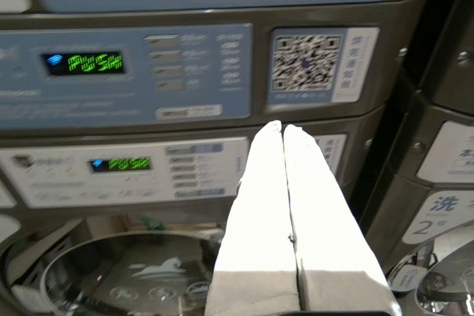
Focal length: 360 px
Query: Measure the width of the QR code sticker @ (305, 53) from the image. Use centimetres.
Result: ~6.5 cm.
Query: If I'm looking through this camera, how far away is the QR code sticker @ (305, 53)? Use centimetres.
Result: ~34.3 cm.
